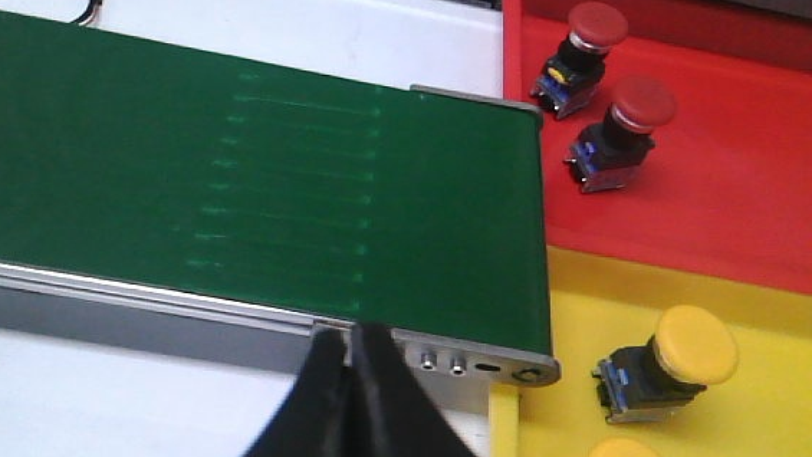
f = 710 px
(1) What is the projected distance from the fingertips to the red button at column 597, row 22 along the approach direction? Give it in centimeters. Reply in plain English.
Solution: The forward offset of the red button at column 597, row 22 from the gripper's fingertips along the tool axis is 35.7 cm.
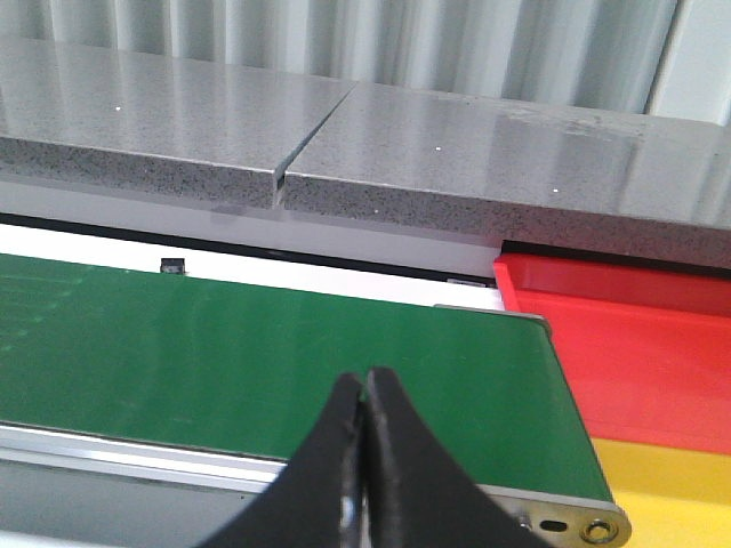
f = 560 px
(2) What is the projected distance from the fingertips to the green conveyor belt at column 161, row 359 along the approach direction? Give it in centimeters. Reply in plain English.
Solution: The forward offset of the green conveyor belt at column 161, row 359 from the gripper's fingertips along the tool axis is 16.6 cm.
